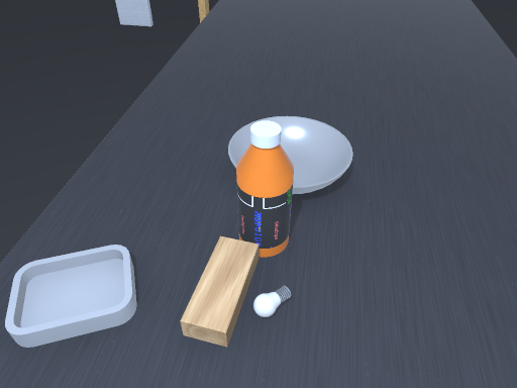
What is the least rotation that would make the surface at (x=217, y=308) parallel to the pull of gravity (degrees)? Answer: 90°
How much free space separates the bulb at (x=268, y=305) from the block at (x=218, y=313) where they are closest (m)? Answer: 0.013 metres
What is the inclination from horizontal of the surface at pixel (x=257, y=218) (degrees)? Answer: 90°
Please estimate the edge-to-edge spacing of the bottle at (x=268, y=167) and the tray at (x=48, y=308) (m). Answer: 0.125 metres
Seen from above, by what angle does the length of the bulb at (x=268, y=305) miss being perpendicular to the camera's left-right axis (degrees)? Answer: 54°
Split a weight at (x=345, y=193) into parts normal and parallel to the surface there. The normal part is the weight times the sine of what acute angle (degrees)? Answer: 90°
